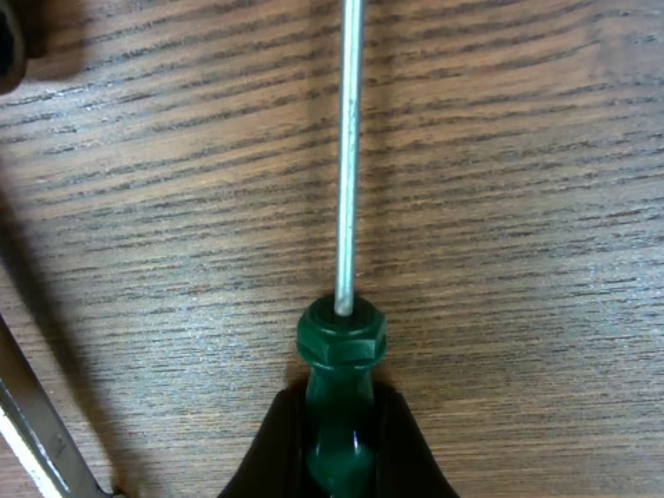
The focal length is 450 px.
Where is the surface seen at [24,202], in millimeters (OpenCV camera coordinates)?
(-55, -8, 80)

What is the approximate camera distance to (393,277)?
0.082 meters

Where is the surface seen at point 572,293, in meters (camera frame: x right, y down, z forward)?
(0.044, 0.008, 0.081)

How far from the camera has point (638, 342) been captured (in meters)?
0.085

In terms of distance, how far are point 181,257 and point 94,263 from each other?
1.7 centimetres

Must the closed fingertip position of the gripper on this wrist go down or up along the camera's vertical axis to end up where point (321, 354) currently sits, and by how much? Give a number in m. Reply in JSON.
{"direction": "up", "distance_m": 0.017}

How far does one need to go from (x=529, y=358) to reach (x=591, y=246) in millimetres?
26

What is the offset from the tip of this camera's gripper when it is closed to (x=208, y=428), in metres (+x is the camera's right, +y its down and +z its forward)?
(-0.030, 0.006, 0.008)

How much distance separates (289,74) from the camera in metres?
0.068

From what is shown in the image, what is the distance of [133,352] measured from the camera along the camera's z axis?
0.094 m

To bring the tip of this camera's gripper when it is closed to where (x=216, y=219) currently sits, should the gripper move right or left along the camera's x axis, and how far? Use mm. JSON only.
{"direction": "left", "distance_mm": 22}

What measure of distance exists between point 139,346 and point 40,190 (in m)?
0.035

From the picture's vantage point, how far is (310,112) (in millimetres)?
70

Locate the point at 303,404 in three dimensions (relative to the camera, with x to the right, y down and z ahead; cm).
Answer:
(-0.5, 2.9, 8.5)

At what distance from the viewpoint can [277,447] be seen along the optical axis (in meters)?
0.068

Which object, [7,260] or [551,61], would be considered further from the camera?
[7,260]

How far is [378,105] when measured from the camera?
0.069 meters

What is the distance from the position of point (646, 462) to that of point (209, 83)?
0.120m

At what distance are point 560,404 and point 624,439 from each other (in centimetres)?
1.8

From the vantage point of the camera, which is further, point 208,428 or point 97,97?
point 208,428

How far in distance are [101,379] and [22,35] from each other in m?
0.068

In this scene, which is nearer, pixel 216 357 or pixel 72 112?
pixel 72 112

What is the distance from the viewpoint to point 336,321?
0.076m

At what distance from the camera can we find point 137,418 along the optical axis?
103 mm

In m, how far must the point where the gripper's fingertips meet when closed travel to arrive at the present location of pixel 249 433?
0.023
